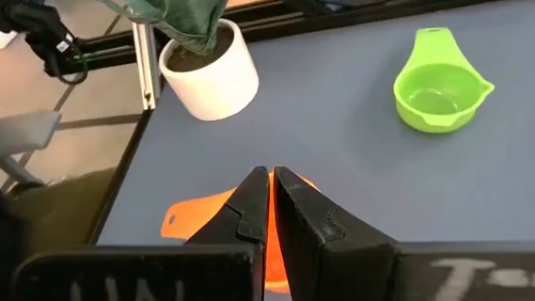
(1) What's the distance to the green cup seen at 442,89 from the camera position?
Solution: 27.2 centimeters
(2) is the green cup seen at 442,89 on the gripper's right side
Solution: yep
